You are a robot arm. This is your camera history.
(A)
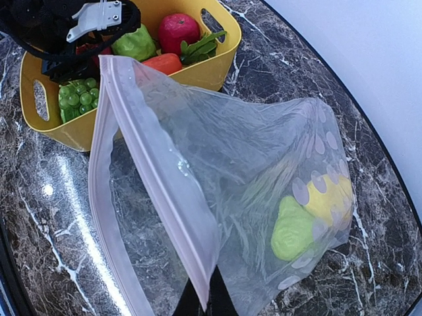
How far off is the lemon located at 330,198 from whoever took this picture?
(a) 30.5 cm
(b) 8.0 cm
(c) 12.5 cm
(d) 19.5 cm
a
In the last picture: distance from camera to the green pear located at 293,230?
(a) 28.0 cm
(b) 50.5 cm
a
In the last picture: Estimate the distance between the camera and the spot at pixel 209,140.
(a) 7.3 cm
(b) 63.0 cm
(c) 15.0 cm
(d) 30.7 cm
d
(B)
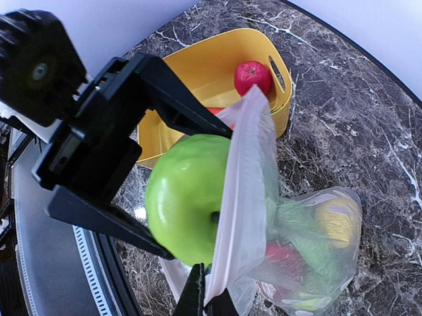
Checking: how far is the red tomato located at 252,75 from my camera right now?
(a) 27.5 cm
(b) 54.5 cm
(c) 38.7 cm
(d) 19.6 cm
c
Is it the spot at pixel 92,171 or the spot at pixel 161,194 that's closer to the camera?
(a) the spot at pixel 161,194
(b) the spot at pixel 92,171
a
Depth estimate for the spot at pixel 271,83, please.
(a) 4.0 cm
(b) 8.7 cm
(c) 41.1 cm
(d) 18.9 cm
c
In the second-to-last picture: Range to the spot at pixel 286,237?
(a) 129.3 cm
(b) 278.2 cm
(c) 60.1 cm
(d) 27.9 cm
d
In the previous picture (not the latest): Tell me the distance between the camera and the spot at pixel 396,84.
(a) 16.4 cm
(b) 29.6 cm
b
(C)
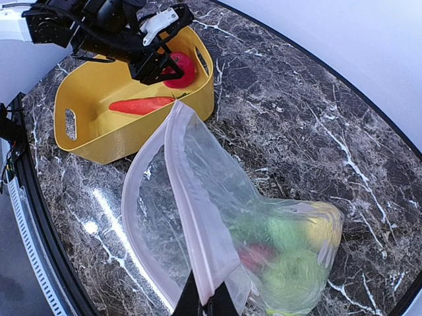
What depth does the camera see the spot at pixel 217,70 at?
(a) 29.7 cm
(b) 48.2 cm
b
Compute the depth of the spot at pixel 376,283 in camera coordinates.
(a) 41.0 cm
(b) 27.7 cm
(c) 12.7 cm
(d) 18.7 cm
b
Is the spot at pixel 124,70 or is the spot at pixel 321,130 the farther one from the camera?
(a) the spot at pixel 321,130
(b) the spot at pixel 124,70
b
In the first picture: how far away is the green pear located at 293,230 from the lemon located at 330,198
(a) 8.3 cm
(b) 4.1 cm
a
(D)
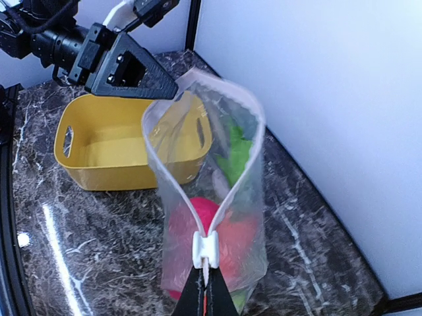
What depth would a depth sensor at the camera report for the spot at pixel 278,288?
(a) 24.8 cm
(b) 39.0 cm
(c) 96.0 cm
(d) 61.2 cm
b
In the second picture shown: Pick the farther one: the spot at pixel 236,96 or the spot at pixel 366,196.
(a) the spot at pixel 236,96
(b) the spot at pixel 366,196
a
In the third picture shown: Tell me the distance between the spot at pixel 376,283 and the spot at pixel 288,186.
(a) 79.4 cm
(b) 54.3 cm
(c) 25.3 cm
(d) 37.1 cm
c
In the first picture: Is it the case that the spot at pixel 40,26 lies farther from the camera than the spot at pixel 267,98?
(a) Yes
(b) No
b
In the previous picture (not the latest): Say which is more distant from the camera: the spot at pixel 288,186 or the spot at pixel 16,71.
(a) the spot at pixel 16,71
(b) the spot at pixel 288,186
a
